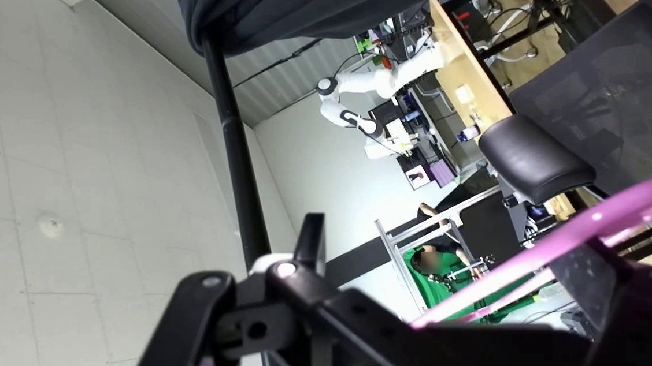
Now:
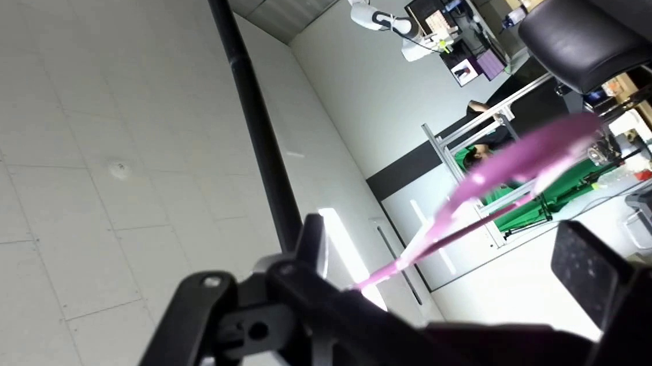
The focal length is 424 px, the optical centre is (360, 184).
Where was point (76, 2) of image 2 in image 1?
[48, 56]
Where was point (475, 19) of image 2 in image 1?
[431, 131]
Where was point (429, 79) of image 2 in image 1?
[384, 179]
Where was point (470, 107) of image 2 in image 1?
[421, 209]
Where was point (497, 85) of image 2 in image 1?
[447, 192]
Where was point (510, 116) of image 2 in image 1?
[459, 222]
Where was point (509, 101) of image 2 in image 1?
[458, 208]
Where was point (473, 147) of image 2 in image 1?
[421, 248]
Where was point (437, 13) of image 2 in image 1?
[397, 121]
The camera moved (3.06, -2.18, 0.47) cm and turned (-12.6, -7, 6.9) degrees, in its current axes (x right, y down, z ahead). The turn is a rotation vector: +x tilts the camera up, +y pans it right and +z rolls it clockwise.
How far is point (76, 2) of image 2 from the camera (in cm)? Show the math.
Same point in image 1: (48, 56)
Lens distortion: small
With the camera's turn undone = (48, 56) rotated by (12.6, 7, -6.9) degrees = (82, -2)
Shift in x = 82 - 76 = 6 px, too small to triangulate
Estimated depth ≈ 230.8 cm
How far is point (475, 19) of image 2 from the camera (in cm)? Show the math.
Same point in image 1: (431, 131)
Lens distortion: small
With the camera's turn undone = (431, 131) rotated by (12.6, 7, -6.9) degrees = (478, 17)
Shift in x = 478 - 475 = 3 px, too small to triangulate
Estimated depth ≈ 431.1 cm
